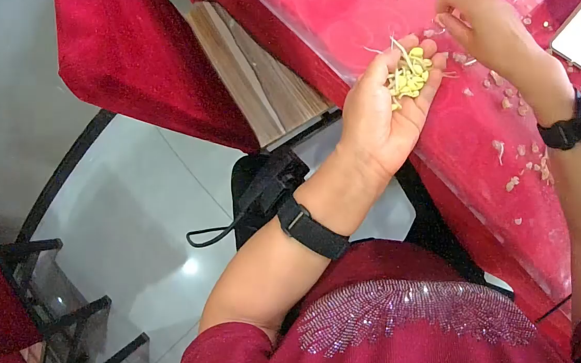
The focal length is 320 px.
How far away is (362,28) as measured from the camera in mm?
306

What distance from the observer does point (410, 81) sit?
264 mm

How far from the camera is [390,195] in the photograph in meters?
0.989

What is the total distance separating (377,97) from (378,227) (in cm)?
82.4

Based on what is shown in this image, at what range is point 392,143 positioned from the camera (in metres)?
0.249

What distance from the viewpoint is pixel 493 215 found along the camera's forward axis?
0.285m

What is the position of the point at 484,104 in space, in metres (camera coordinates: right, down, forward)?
(0.208, -0.081, 0.290)

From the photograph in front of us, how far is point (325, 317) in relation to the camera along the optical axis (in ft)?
0.796

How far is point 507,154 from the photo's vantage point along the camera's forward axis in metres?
0.283

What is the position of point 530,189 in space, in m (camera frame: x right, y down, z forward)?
(0.259, 0.017, 0.278)

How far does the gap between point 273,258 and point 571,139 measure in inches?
10.87

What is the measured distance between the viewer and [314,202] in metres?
0.261

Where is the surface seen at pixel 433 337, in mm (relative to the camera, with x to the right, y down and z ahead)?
(98, 120, 200)

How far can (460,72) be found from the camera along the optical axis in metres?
0.295
